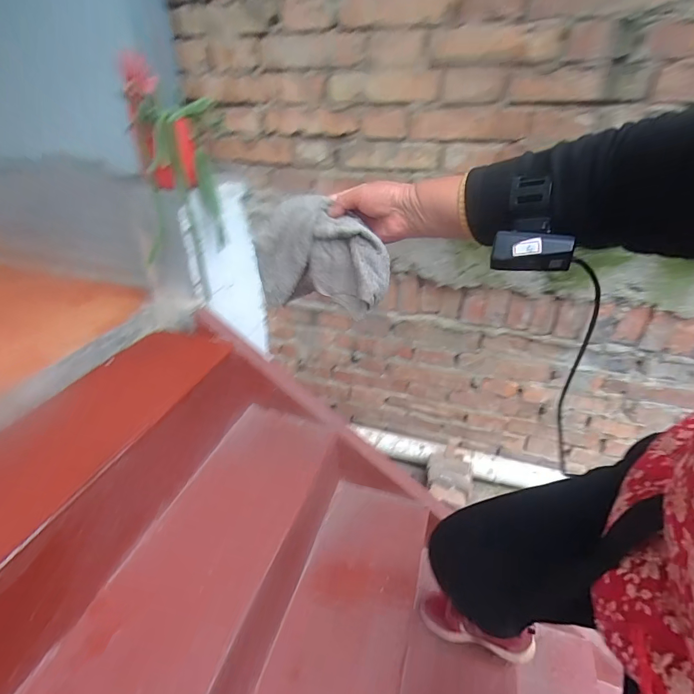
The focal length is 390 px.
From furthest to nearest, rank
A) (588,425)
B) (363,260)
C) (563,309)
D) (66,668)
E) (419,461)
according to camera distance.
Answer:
(419,461)
(588,425)
(563,309)
(66,668)
(363,260)

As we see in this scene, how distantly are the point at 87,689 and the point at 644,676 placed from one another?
0.644 metres

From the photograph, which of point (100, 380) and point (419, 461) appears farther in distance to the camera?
point (419, 461)

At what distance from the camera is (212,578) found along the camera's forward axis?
0.653 m

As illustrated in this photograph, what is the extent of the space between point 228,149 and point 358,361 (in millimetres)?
663

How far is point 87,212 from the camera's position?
3.412 ft

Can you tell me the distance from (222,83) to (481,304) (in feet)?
2.706

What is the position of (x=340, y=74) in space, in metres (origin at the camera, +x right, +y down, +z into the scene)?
(-0.014, -0.573, 0.824)

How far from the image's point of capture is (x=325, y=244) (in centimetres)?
50.9

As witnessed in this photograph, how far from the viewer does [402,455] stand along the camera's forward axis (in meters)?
1.217

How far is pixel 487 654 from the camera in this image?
0.844m

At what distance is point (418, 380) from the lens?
1163 mm

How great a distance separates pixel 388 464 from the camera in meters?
1.013

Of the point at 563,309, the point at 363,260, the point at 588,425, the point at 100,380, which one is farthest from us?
the point at 588,425

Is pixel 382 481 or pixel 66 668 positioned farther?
pixel 382 481

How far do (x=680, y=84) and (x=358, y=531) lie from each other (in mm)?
1059

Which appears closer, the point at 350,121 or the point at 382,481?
the point at 350,121

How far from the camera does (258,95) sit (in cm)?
93.6

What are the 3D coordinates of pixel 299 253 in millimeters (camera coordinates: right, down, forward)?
(-62, -122, 509)

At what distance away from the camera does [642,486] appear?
367 mm

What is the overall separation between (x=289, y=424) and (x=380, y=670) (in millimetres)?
501

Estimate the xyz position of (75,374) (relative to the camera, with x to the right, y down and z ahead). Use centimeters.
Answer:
(-52.6, 5.4, 76.1)

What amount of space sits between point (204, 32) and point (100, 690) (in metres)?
1.233
